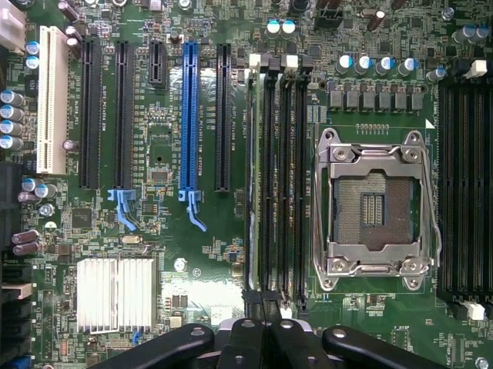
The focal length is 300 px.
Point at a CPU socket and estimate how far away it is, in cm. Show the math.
Position in the image: (373, 227)
Edge pixels: (375, 145), (377, 276)
Apparent size = sqrt((377 - 375)**2 + (276 - 145)**2) = 131 px
Real size ~ 8.4 cm
Depth = focal length * real size / apparent size = 300 * 8.4 / 131 = 19.2 cm
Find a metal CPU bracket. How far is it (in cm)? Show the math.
Position in the image: (351, 161)
Edge pixels: (376, 144), (376, 276)
Apparent size = 276 - 144 = 132 px
Real size ~ 8.4 cm
Depth = focal length * real size / apparent size = 300 * 8.4 / 132 = 19.1 cm
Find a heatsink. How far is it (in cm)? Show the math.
Position in the image: (117, 296)
Edge pixels: (77, 295), (155, 295)
Apparent size = 155 - 77 = 78 px
Real size ~ 4.6 cm
Depth = focal length * real size / apparent size = 300 * 4.6 / 78 = 17.7 cm
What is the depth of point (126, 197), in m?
0.184
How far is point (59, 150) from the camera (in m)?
0.181
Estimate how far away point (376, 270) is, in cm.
19.0
